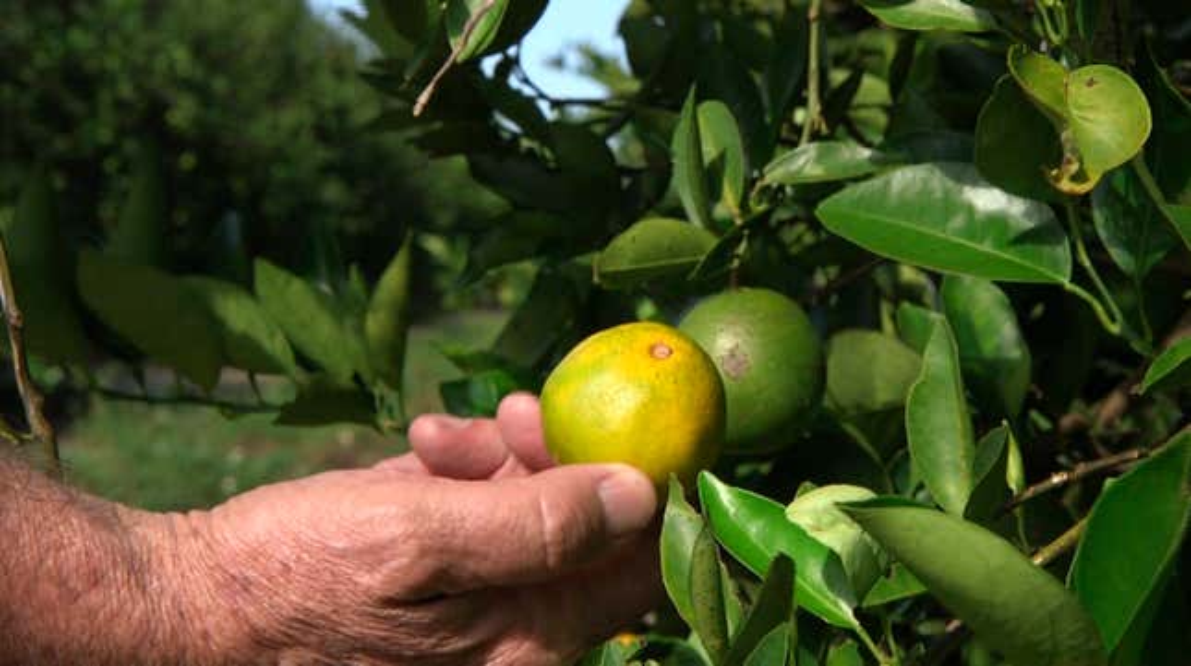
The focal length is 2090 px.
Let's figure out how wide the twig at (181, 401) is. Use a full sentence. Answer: The real width of the twig at (181, 401) is roughly 0.4 cm.
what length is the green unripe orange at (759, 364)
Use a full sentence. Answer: A ruler laid along the green unripe orange at (759, 364) would read about 6.0 cm.
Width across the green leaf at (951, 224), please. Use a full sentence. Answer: The width across the green leaf at (951, 224) works out to 3.7 cm.
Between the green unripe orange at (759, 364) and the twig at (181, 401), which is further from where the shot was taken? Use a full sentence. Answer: When the twig at (181, 401) and the green unripe orange at (759, 364) are compared by camera distance, the farther is the twig.
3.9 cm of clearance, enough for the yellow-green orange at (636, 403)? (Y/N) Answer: N
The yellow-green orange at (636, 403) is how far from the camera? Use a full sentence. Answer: The camera is separated from the yellow-green orange at (636, 403) by 75.5 cm.
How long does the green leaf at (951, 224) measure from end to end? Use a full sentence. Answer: The span of the green leaf at (951, 224) along its longest direction is 8.7 cm.
